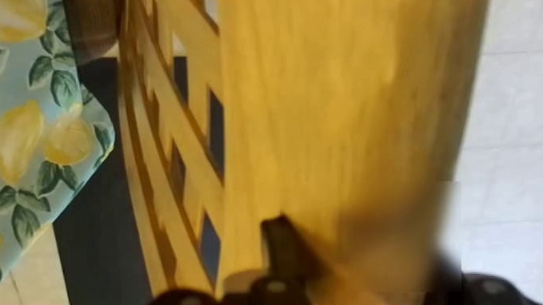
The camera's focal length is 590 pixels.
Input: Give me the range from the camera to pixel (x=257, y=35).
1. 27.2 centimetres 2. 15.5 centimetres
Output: 2
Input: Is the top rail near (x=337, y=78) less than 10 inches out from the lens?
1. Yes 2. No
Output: 1
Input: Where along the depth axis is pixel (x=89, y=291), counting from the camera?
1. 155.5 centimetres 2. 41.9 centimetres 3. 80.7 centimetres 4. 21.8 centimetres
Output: 1
